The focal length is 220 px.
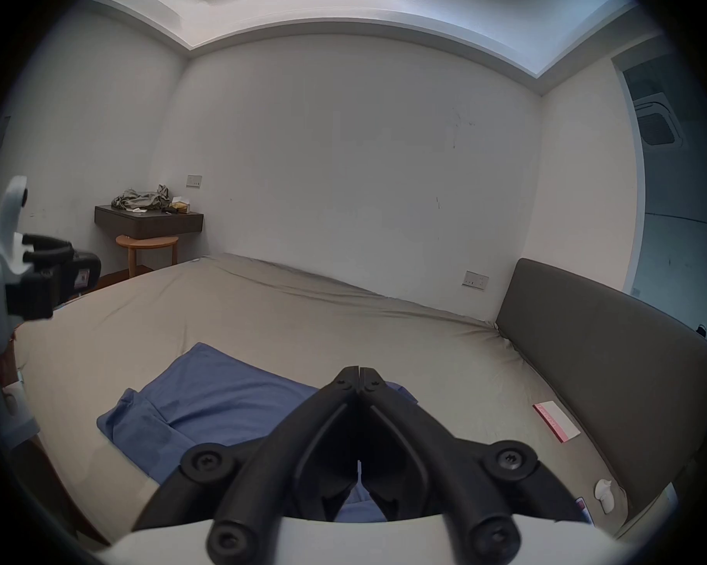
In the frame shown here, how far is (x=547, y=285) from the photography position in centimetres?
86.1

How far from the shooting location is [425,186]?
3.917 ft

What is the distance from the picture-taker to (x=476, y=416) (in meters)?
0.505

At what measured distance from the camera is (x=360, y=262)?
1.360m

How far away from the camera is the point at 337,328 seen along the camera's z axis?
0.854 metres

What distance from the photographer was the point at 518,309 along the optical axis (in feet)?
3.540

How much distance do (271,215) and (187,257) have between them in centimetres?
89.9

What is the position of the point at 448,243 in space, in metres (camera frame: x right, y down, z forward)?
(0.589, -0.238, 1.265)

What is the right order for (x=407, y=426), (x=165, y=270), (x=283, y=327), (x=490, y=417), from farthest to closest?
1. (x=165, y=270)
2. (x=283, y=327)
3. (x=490, y=417)
4. (x=407, y=426)

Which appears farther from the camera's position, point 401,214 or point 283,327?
point 401,214

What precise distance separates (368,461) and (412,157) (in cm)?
140.4

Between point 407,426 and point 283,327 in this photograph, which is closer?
point 407,426

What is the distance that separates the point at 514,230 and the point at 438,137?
783 millimetres

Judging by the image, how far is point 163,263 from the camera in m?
1.196

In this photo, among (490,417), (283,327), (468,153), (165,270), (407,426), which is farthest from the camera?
(468,153)

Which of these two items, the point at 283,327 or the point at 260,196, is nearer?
the point at 283,327

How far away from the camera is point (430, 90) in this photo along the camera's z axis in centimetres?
101.0

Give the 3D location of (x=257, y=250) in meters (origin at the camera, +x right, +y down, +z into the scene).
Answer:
(-0.661, -0.221, 1.418)

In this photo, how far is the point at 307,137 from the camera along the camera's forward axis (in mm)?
1190

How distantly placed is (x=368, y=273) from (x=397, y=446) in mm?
1318

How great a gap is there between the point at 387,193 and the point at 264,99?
1155 millimetres

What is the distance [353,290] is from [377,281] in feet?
0.557

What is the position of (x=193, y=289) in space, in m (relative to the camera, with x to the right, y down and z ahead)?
(-0.711, 0.034, 0.817)
